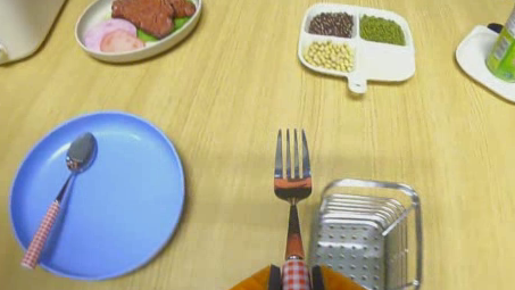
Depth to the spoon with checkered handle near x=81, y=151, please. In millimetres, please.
363
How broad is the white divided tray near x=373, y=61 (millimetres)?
154
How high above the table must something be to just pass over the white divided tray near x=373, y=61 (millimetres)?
19
